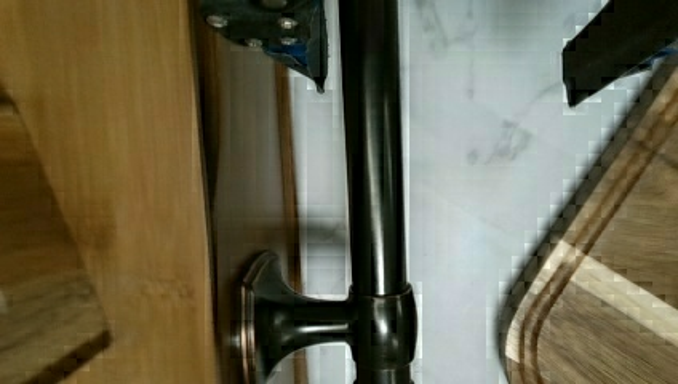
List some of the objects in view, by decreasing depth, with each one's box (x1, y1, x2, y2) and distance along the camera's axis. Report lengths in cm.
- wooden cutting board: [502, 61, 678, 384]; 24.2 cm
- dark bronze metal bar: [339, 0, 408, 296]; 17.1 cm
- light wood panel: [0, 0, 217, 384]; 13.8 cm
- light wood panel: [0, 101, 109, 384]; 12.8 cm

